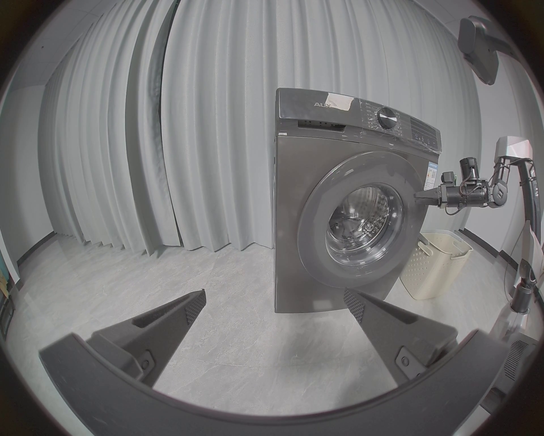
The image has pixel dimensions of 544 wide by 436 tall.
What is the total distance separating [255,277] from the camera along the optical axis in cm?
85.8

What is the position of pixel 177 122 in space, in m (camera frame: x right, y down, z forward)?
(-0.584, -0.589, 0.721)

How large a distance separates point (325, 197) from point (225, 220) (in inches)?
33.40

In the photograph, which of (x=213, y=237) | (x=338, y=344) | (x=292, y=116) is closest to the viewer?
(x=292, y=116)

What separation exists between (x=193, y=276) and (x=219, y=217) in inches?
17.25

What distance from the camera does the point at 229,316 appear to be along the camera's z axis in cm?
60.9

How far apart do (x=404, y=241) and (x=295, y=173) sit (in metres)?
0.523

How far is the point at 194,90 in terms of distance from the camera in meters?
0.624

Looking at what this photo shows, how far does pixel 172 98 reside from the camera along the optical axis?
0.639 m

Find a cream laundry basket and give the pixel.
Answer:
[434,264]

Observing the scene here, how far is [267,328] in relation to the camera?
561mm

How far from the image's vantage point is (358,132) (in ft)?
1.021

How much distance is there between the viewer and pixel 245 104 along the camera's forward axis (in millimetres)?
747

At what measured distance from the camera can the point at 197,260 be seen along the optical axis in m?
0.980

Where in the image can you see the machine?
(345, 204)

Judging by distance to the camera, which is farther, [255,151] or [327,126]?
[255,151]

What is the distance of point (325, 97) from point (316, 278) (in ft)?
1.762

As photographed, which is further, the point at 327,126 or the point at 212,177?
the point at 212,177

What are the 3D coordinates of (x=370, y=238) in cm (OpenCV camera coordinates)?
(41.7, 8.6, 54.6)
